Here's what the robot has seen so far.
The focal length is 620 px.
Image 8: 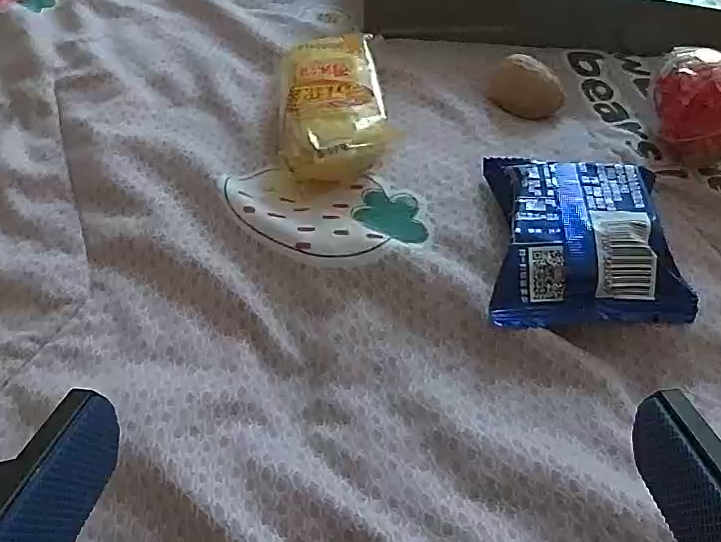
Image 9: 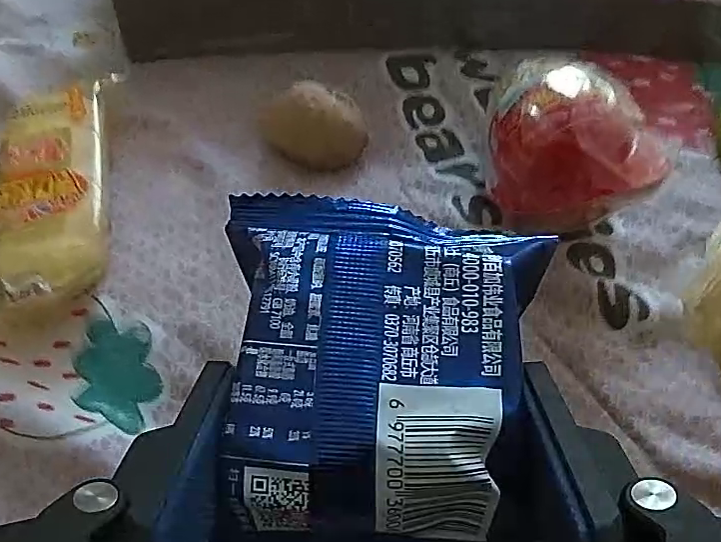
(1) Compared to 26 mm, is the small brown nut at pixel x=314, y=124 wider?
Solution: yep
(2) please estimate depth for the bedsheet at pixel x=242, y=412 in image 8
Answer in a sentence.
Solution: The image puts the bedsheet at pixel x=242, y=412 in image 8 at a depth of 174 mm.
